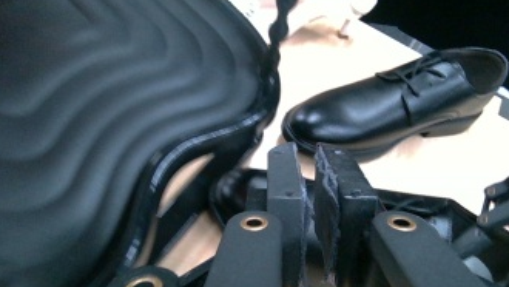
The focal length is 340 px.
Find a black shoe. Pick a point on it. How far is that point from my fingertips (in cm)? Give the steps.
Where the fingertips would meet: at (303, 185), depth ≈ 11.2 cm
Black shoe: at (423, 99), depth ≈ 35.9 cm
Ahead = object depth - fingertip depth = 35.9 - 11.2 = 24.7 cm
Right of the fingertips ≈ 15.3 cm
Down from the fingertips ≈ -7.8 cm
Total distance = sqrt(ahead^2 + right^2 + down^2) = sqrt(24.7^2 + 15.3^2 + (-7.8)^2) = 30.1 cm
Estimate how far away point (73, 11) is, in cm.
24.7
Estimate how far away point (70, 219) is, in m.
0.194
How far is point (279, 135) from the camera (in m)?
0.397
